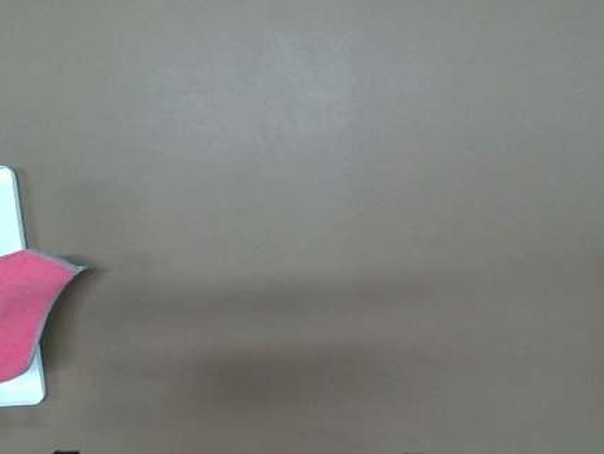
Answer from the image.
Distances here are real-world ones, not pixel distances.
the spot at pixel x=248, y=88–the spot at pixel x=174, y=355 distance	27.1 centimeters
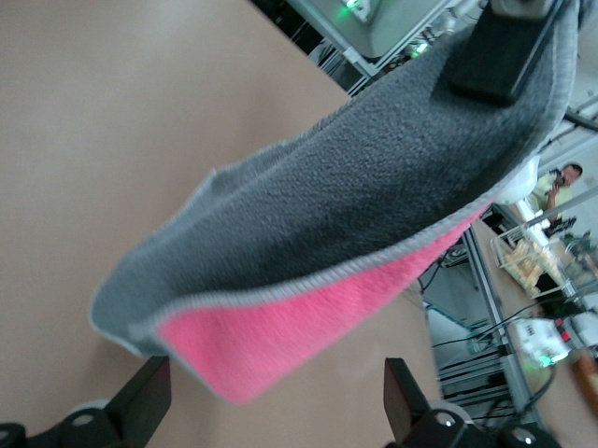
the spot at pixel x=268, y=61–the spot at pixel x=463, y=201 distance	113.7 centimeters
